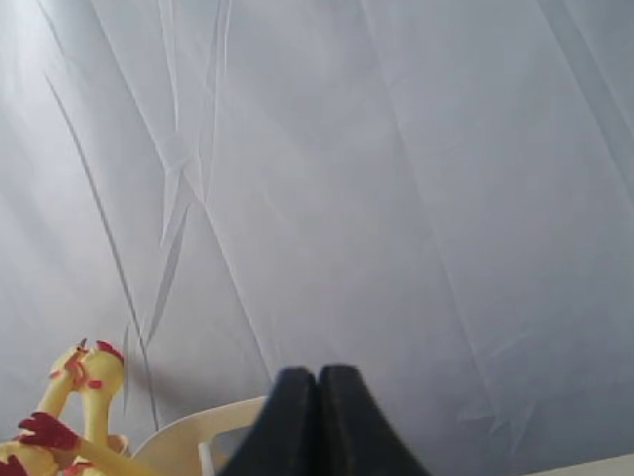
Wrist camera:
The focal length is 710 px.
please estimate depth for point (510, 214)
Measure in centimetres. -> 78.0 centimetres or so.
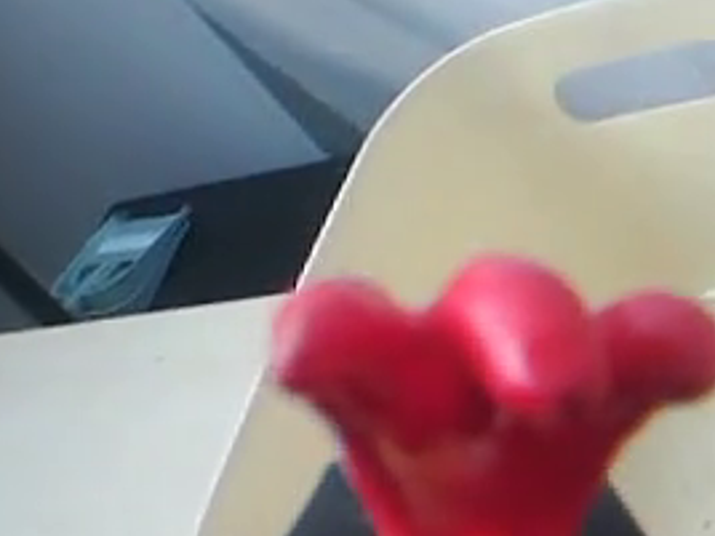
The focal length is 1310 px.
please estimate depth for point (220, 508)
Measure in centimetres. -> 39.7 centimetres or so.
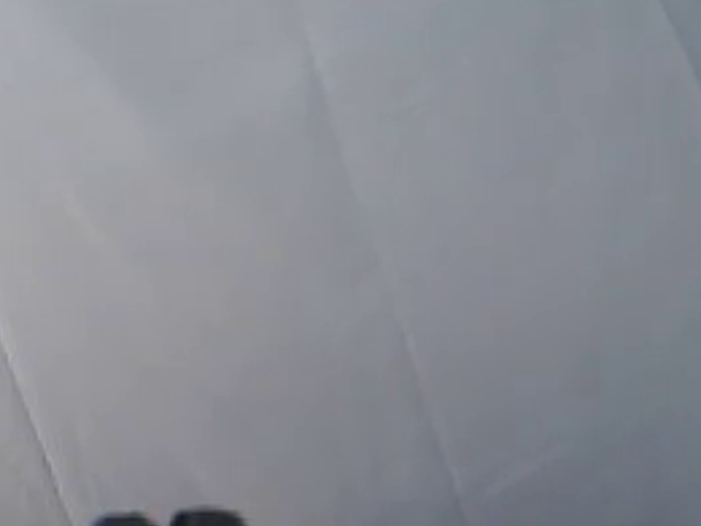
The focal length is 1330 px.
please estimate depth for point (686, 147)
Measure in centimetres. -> 78.9 centimetres or so.
